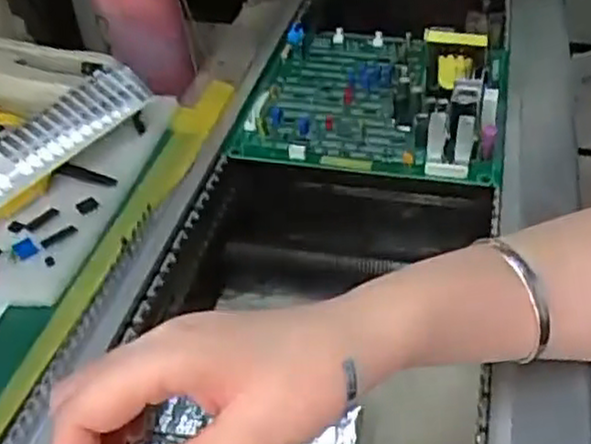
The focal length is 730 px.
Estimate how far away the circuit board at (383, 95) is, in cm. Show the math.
Edge pixels: (252, 97), (500, 121)
Real size ≈ 18.3 cm
Size in the image = √((500 − 252)² + (121 − 97)²) = 249 px
Distance from the camera = focal length × real size ÷ size in the image = 730 × 18.3 ÷ 249 = 53.7 cm
